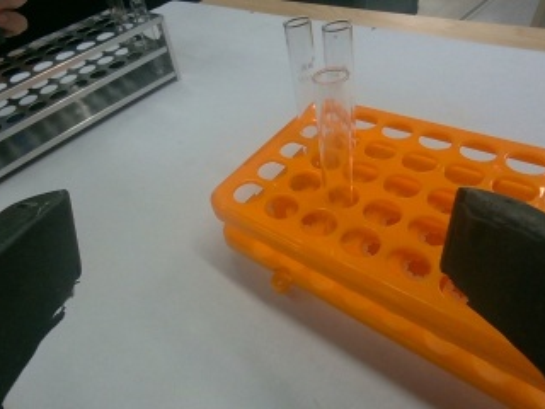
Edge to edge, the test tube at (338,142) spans 15 millimeters.
